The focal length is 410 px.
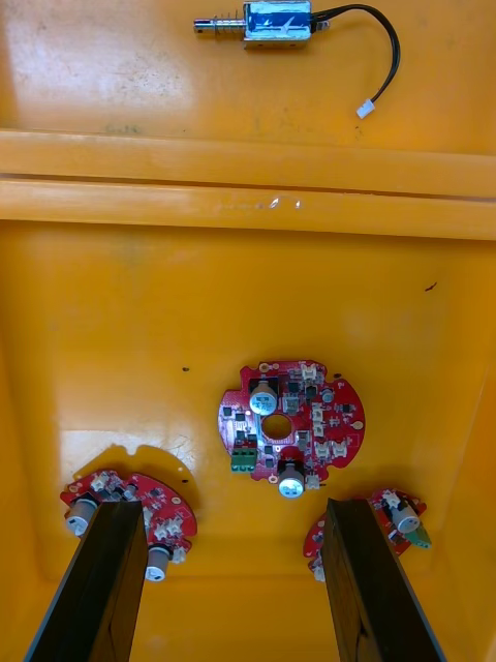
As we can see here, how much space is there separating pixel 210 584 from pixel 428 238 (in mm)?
291

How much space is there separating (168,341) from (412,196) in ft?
0.493

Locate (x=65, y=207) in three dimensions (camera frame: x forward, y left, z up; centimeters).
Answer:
(15.2, 6.5, 4.3)

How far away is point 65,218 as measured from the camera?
6.03 inches

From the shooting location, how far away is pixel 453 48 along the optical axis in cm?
19.7

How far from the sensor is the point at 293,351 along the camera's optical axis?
24.8cm

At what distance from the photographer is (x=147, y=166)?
14.8 centimetres

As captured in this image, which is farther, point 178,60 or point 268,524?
point 268,524

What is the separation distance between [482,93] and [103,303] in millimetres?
229

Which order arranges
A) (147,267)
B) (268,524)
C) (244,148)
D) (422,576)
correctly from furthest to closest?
(422,576), (268,524), (147,267), (244,148)

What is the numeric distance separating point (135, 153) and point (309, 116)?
0.337 feet

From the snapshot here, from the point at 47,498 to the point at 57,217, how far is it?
212mm

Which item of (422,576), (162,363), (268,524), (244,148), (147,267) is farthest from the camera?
(422,576)

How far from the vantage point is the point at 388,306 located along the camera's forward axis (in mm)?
241

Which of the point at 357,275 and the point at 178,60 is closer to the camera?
the point at 178,60

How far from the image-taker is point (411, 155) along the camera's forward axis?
0.496 ft

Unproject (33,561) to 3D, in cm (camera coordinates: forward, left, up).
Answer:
(28.8, 14.7, -17.2)

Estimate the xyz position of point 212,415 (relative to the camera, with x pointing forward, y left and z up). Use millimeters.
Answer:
(260, 16, -60)

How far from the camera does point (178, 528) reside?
0.871 feet

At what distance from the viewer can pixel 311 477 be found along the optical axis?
264mm

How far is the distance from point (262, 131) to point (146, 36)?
0.228ft

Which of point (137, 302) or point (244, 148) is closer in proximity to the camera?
point (244, 148)

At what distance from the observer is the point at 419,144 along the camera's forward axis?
0.693 feet
